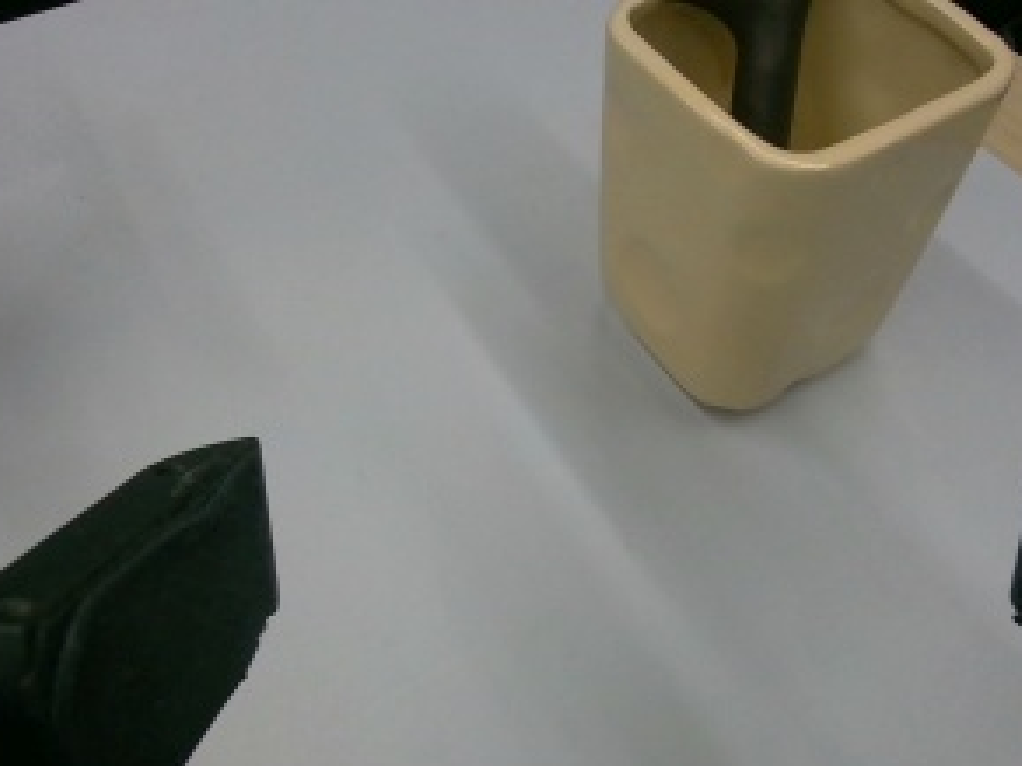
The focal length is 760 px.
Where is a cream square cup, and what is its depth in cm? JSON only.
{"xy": [764, 236], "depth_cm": 18.4}
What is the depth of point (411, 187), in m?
0.323
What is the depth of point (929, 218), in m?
0.214
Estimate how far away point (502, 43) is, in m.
0.377
